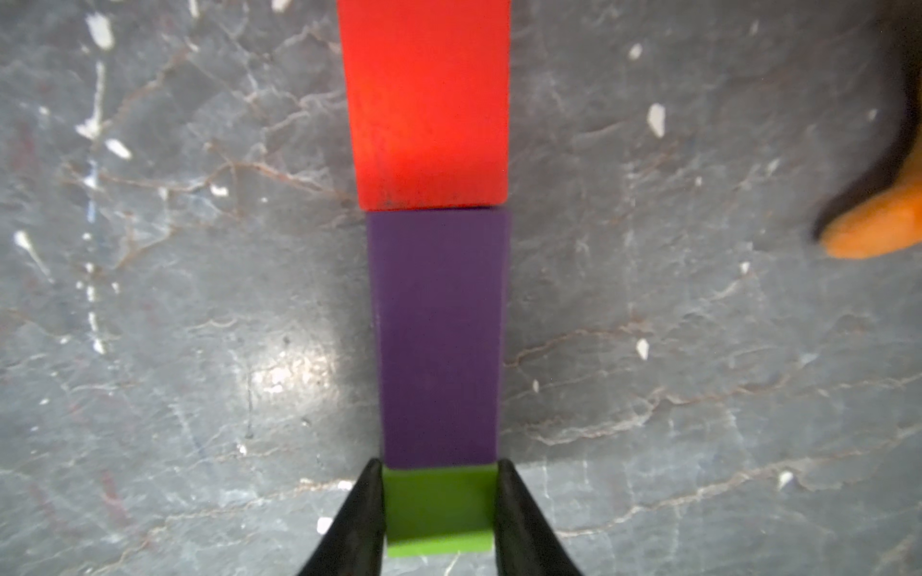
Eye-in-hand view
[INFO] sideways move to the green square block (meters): 0.003 left
